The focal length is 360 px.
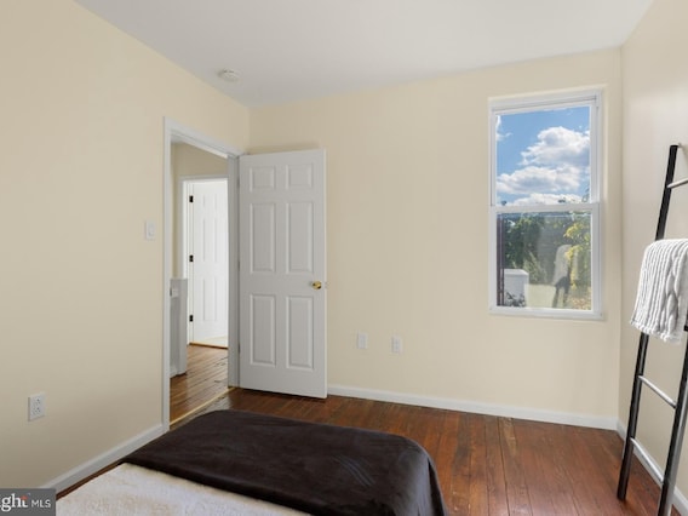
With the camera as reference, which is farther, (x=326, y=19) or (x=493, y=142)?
(x=493, y=142)

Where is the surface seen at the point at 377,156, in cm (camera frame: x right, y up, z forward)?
(28, 83, 295)

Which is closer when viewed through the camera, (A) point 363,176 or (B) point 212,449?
(B) point 212,449

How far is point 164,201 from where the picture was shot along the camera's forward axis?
2.52 m

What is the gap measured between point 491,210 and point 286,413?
2.21 meters

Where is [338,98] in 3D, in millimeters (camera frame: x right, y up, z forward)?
(-40, 1362, 3076)

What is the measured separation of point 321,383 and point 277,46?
253cm

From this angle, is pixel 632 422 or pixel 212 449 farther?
pixel 632 422

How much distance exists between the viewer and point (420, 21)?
209cm

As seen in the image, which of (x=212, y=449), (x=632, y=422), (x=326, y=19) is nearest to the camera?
(x=212, y=449)

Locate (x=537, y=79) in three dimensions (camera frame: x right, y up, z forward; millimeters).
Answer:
(1391, 1282, 2515)

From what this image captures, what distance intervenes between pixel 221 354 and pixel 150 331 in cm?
215

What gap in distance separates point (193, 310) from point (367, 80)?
3.77m

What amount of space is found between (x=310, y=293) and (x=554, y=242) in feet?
6.32

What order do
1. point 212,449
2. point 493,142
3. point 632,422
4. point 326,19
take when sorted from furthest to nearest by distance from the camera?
point 493,142, point 326,19, point 632,422, point 212,449

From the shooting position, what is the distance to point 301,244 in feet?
10.1

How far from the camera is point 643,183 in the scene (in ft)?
6.54

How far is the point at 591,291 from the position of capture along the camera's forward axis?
2461 mm

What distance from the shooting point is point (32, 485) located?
180cm

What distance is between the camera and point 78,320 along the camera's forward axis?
2.02 m

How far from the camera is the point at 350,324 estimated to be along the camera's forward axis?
3069 mm

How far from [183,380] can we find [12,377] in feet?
6.25

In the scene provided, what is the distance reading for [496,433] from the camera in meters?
2.39
